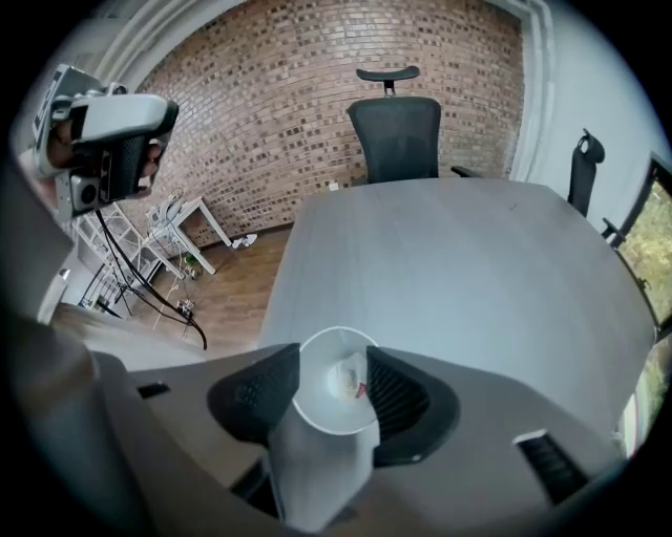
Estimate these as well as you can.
- Which is further into the scene, the point at (387, 388) or the point at (259, 283)?
- the point at (259, 283)
- The point at (240, 160) is how far from the camera? Give it in cm.
- roughly 129 centimeters
- Please determine how far apart the black office chair at (396, 135) and the grey table at (462, 274) are. Give it in cm.
- roughly 89 centimeters
- Can you tell how far the black office chair at (396, 135) is from the camera? Give it in cm.
- roughly 69 centimeters
- Depth to the point at (468, 271), please. Give it in cm.
- roughly 23 centimeters
- what depth is the grey table at (462, 274) at
Give it in cm.
- roughly 23 centimeters
